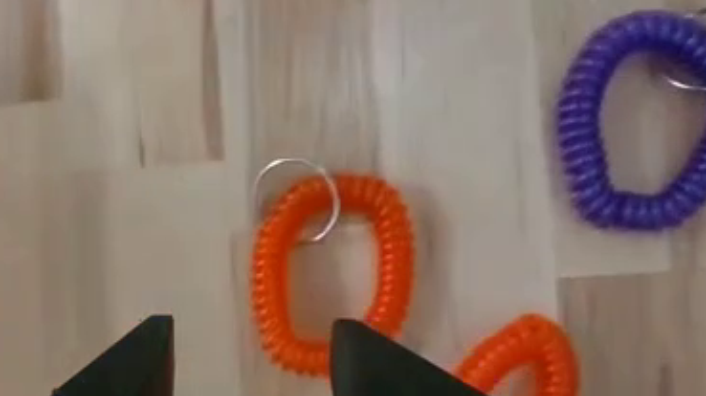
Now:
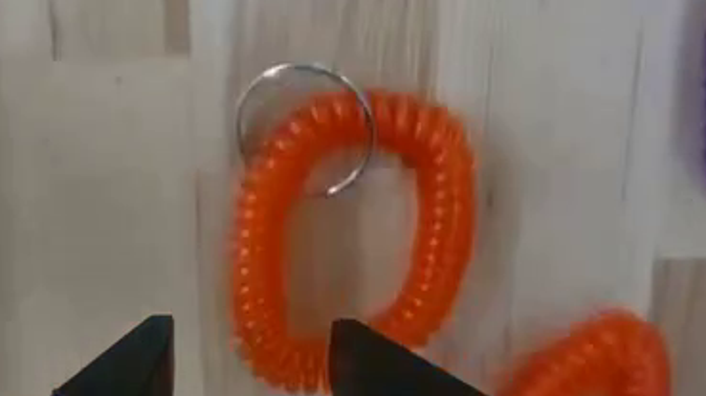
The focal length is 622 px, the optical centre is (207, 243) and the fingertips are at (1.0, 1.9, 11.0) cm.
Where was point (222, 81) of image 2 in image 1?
[244, 174]
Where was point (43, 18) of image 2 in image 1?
[134, 145]
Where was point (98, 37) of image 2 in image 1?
[167, 152]
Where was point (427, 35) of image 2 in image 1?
[374, 137]
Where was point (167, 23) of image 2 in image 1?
[208, 141]
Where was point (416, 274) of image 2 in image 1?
[379, 290]
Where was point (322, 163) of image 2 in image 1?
[308, 220]
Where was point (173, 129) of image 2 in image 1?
[214, 207]
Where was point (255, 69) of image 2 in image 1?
[263, 164]
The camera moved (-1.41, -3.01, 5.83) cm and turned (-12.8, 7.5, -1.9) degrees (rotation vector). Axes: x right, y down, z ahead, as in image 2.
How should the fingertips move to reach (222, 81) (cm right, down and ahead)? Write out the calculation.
Same point in image 1: (244, 174)
Lens distortion: small
With the camera's turn undone = (244, 174) rotated by (12.8, -7.5, 1.9) degrees = (167, 27)
Parallax in x = 167 - 222 = -55 px
Pixels from centre = 167 - 207 = -40 px
Depth = (focal length · move right - pixels from centre · move ahead) / parallax = (622 · (-1.41) - (-40) · 5.83) / (-55) = (-877.02 - (-233.2)) / (-55) = -643.82 / (-55) = 11.7 cm
Right of the camera = (x - centre x) · depth / focal length = (222 - 207) · 11.7 / 622 = 0.3 cm
Down from the camera = (y - centre y) · depth / focal length = (81 - 243) · 11.7 / 622 = -3.0 cm
Offset = (right, down, depth) - fingertips = (0.3, -3.0, 11.7) - (1.0, 1.9, 11.0) = (-0.7, -4.9, 0.7) cm
Between the fingers? no
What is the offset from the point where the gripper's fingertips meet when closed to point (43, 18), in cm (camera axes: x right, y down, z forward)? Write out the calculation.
Same point in image 1: (134, 145)
Lens distortion: small
With the camera's turn undone = (134, 145) rotated by (12.8, -7.5, 1.9) degrees = (48, -14)
Parallax in y = -14 - 18 = -32 px
Pixels from centre = -14 - 243 = -257 px
Depth = (focal length · move down - pixels from centre · move ahead) / parallax = (622 · (-3.01) - (-257) · 5.83) / (-32) = (-1872.22 - (-1498.31)) / (-32) = -373.91 / (-32) = 11.7 cm
Right of the camera = (x - centre x) · depth / focal length = (43 - 207) · 11.7 / 622 = -3.1 cm
Down from the camera = (y - centre y) · depth / focal length = (18 - 243) · 11.7 / 622 = -4.2 cm
Offset = (right, down, depth) - fingertips = (-3.1, -4.2, 11.7) - (1.0, 1.9, 11.0) = (-4.1, -6.1, 0.7) cm
Between the fingers? no
